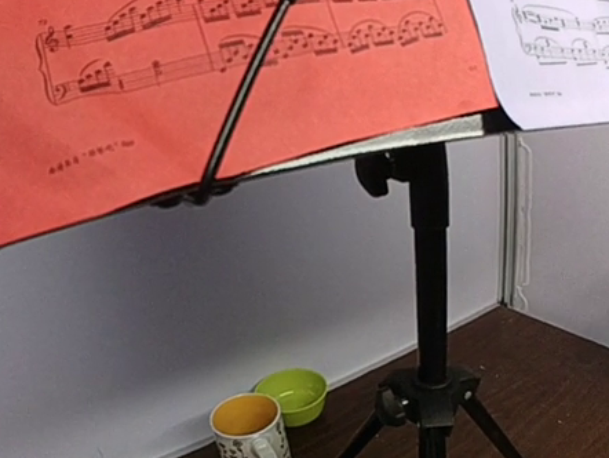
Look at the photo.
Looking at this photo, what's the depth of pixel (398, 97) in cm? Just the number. 16.5
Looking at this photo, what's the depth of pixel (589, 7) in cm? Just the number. 21.9
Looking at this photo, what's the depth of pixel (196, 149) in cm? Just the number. 13.5
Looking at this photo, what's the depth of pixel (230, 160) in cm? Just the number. 14.0
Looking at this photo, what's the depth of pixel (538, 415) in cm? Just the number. 58.7
